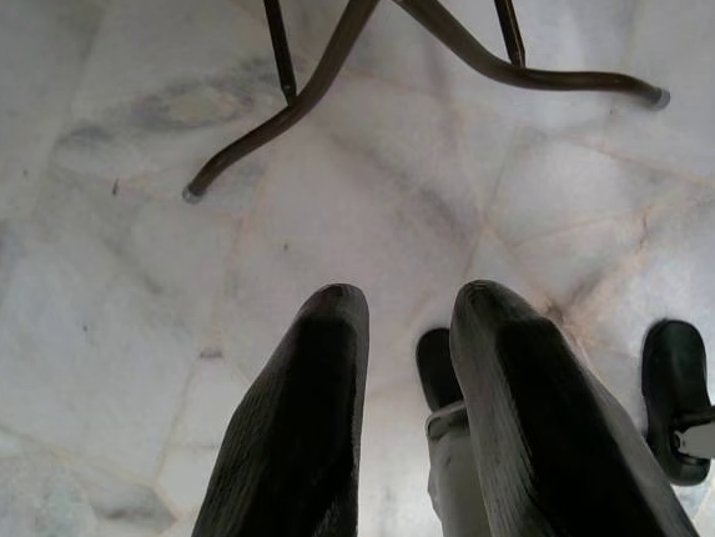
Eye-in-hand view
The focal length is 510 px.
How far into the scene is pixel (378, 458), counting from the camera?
~65.4 cm
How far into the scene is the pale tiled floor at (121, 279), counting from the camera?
~72.7 cm
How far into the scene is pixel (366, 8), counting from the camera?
~39.3 cm
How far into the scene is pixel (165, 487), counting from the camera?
~69.4 cm
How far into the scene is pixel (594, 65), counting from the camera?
~65.1 cm
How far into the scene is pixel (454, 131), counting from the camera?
~67.1 cm
